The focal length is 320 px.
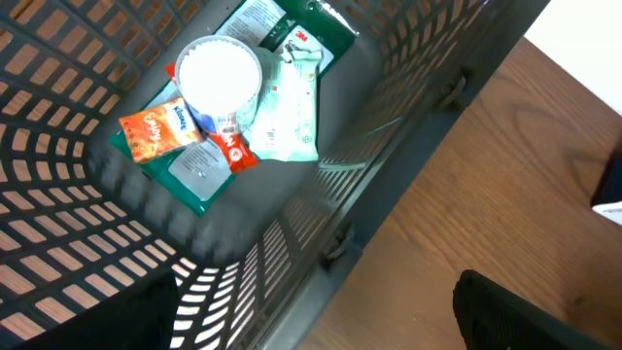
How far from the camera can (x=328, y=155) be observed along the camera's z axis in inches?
14.75

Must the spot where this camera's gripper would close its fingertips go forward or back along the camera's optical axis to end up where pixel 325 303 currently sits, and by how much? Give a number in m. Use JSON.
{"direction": "forward", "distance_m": 0.053}

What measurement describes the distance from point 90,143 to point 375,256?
385 mm

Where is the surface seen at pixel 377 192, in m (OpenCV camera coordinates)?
(0.032, 0.009, 0.159)

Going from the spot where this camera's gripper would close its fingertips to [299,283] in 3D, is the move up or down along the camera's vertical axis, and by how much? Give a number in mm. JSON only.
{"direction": "down", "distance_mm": 19}

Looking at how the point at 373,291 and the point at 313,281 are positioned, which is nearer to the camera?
the point at 313,281

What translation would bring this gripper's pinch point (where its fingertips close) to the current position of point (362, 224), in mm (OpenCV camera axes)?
(25, -9, 61)

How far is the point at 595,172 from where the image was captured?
47.7cm

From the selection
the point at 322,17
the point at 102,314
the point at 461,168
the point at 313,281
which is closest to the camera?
the point at 102,314

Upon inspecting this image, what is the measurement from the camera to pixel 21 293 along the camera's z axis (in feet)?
0.642

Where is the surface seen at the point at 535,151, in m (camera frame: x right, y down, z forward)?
(0.333, -0.036, 0.470)

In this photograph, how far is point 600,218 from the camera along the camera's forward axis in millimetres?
473

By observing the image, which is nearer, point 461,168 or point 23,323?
point 23,323

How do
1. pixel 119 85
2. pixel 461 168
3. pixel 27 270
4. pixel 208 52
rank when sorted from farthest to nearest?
pixel 461 168 > pixel 119 85 > pixel 208 52 > pixel 27 270

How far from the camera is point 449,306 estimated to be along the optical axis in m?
0.444

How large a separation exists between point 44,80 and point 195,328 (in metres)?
0.250

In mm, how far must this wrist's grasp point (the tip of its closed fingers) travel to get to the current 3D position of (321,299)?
59

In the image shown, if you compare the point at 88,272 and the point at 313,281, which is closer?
the point at 313,281

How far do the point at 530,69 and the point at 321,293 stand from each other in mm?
511

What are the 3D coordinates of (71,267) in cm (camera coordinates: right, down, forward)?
(-18.5, 7.1, 23.9)

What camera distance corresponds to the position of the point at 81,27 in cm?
26.9

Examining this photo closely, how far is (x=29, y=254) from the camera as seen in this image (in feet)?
0.737

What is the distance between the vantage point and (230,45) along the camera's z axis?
1.017ft

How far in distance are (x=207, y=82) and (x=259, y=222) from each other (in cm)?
17.8

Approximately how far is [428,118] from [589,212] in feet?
1.579

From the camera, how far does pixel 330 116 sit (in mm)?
407

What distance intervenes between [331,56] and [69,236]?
0.339m
